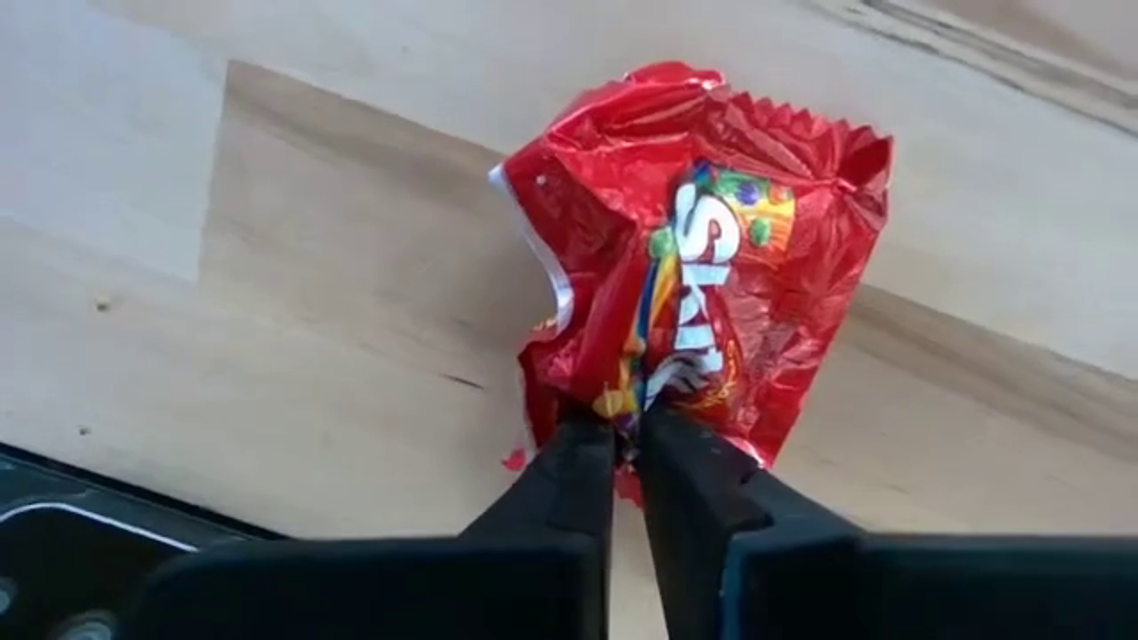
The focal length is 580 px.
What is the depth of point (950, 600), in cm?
3.5
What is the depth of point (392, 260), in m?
0.09
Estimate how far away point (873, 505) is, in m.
0.10
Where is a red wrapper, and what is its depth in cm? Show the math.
Position in the image: (701, 194)
Edges: (673, 404), (699, 71)
Size in the image = sqrt((699 - 673)^2 + (404 - 71)^2) = 334 px
Physical size: about 4.6 cm
Distance from the camera = focal length * physical size / size in the image = 580 * 4.6 / 334 = 8.0 cm
